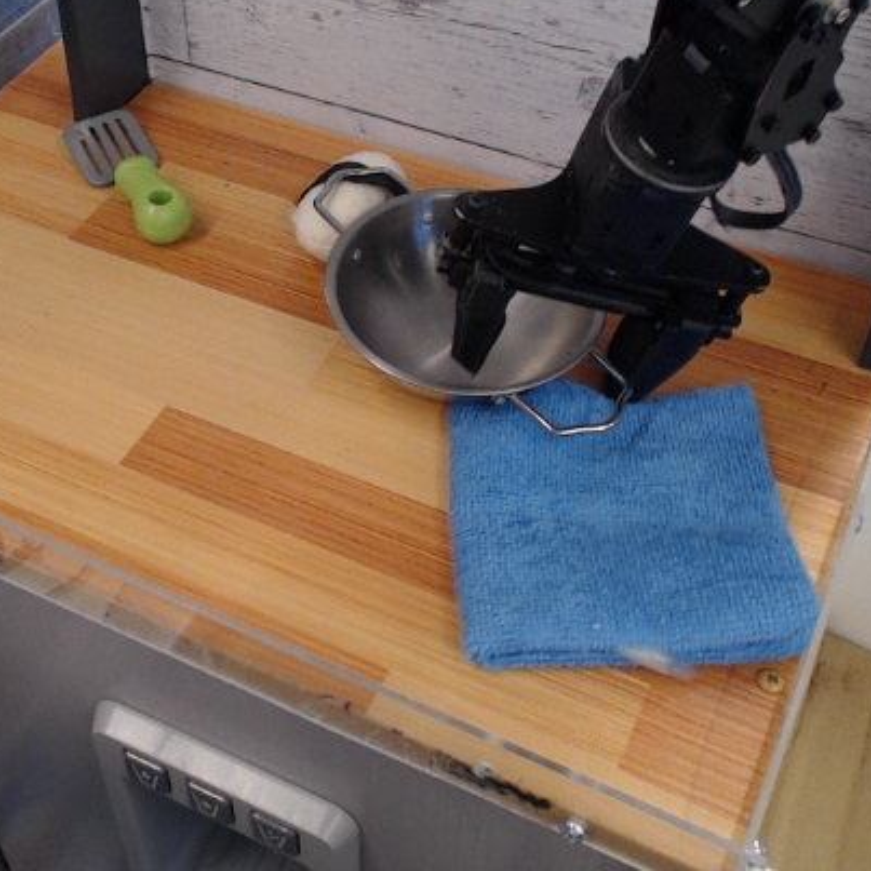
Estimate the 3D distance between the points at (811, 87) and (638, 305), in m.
0.101
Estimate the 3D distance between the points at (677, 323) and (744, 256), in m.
0.030
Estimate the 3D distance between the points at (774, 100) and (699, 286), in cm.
9.5
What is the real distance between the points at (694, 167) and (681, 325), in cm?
7.1
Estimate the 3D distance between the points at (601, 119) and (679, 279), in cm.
5.5
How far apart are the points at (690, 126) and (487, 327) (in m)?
0.102
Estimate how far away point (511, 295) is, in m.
0.417
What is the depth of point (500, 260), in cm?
41.6
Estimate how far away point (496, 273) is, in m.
0.414
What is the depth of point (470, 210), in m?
0.407
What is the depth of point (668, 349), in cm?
43.0
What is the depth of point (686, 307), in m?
0.423
